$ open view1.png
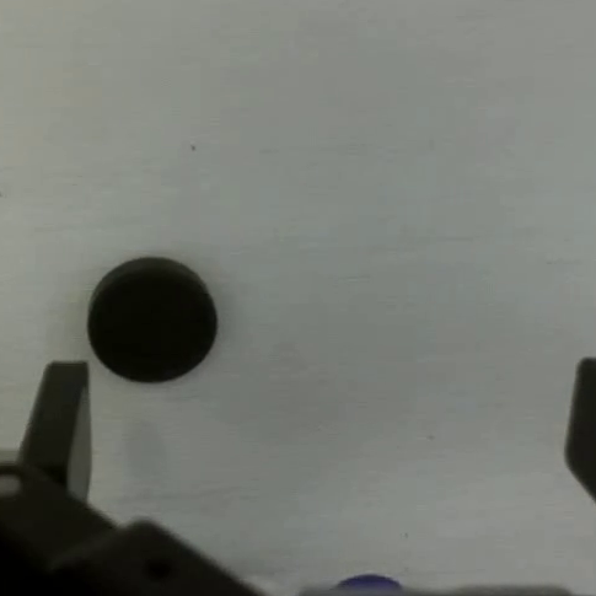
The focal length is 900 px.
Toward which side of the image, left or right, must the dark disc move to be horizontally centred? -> right
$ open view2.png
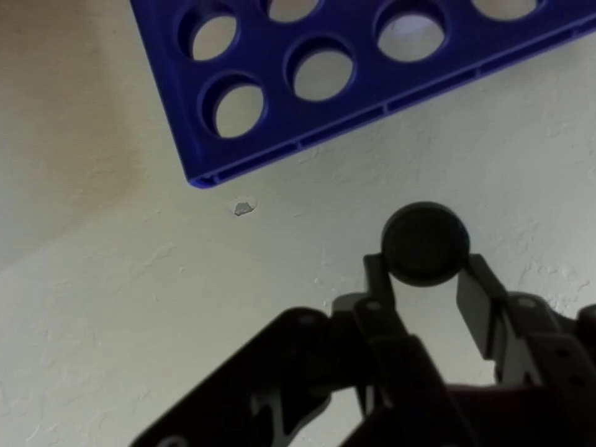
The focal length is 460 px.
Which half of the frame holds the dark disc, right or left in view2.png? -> right
